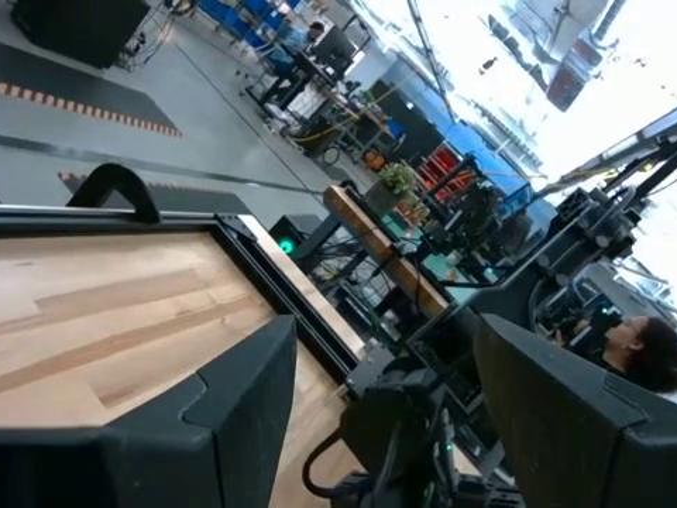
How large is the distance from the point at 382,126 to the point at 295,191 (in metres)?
1.41

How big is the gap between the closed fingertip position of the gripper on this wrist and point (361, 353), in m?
0.69

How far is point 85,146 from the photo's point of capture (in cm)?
241.2

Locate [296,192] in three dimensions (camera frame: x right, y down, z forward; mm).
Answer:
(-417, -619, 4644)

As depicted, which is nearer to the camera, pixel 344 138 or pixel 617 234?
pixel 617 234

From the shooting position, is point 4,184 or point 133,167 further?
point 133,167

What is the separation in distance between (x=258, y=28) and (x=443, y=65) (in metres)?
2.19

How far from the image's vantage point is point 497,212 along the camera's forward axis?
1852 millimetres

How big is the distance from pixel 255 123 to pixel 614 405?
5568 millimetres

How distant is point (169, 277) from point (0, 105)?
87.07 inches

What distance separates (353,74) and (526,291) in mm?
5317

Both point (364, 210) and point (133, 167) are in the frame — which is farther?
point (133, 167)

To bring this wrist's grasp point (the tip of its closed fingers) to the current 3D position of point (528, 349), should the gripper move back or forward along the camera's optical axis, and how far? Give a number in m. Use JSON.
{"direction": "back", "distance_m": 0.025}

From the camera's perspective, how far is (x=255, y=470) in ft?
0.24

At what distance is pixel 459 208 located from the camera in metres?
1.78

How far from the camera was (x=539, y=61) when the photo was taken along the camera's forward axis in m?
4.72

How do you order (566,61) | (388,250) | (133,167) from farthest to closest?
(566,61) > (133,167) > (388,250)

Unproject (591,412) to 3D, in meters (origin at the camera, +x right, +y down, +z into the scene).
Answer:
(0.036, 0.022, 0.063)

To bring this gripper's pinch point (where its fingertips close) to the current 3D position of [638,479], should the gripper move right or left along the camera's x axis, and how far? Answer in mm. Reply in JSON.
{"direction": "right", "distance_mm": 24}

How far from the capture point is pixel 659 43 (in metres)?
3.21

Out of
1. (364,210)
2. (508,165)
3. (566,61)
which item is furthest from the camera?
(508,165)

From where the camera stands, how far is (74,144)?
2345 mm

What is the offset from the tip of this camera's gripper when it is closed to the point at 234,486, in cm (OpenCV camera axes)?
(-2.8, 1.3, -4.4)

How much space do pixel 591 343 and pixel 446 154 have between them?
3.71 m

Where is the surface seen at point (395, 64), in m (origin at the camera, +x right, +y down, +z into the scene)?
(0.651, -2.150, 5.167)

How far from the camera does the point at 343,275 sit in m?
2.92

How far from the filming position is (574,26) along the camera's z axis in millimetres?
3967
